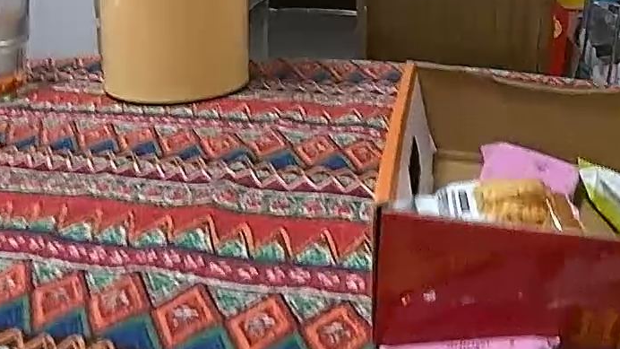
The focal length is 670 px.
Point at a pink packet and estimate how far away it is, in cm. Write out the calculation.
Pixel: (503, 161)
Endpoints: (483, 158), (578, 178)
Size in pixels = sqrt((578 - 483)^2 + (178 - 158)^2) = 97 px
True size ≈ 6.3 cm
Distance = focal length * true size / size in pixels = 670 * 6.3 / 97 = 43.5 cm
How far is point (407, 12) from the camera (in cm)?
113.5
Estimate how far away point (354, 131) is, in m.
0.512
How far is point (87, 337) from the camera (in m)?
0.274
